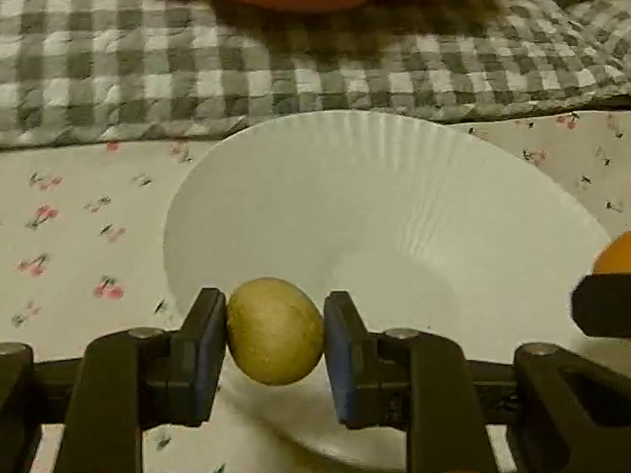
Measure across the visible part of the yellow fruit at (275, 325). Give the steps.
Actual size ≈ 2.5 cm
Endpoints: (275, 279), (275, 384)
Apparent size = 384 - 279 = 105 px
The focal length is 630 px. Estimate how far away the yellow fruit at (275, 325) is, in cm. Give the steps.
Depth = focal length × actual size / apparent size = 630 × 2.5 / 105 = 15.0 cm
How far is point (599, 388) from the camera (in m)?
0.08
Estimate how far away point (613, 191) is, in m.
0.38
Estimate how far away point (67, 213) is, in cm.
32.1
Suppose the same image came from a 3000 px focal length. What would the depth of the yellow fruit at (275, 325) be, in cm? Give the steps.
Depth = focal length × actual size / apparent size = 3000 × 2.5 / 105 = 71.4 cm
